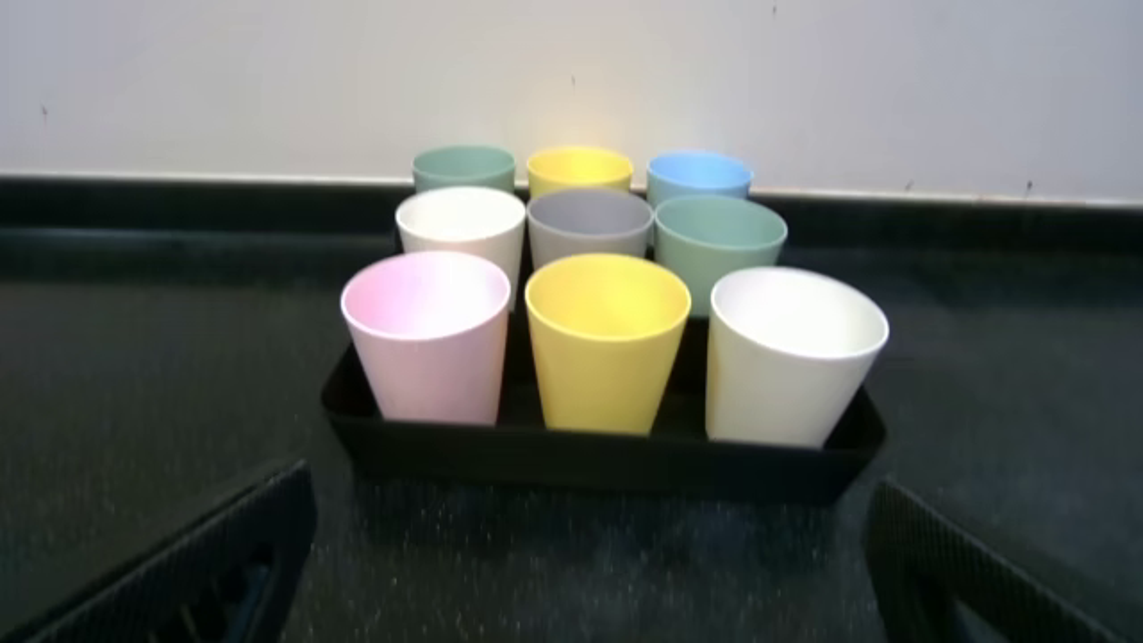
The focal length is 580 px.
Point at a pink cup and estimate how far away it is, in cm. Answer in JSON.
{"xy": [425, 297], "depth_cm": 28.8}
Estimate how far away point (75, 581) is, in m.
0.061
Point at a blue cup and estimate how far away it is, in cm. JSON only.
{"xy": [684, 172], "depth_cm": 43.8}
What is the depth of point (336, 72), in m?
0.439
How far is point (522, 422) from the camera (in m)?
0.320
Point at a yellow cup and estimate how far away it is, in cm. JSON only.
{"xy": [609, 300], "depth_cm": 29.9}
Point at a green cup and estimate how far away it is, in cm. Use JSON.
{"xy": [450, 167], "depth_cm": 44.9}
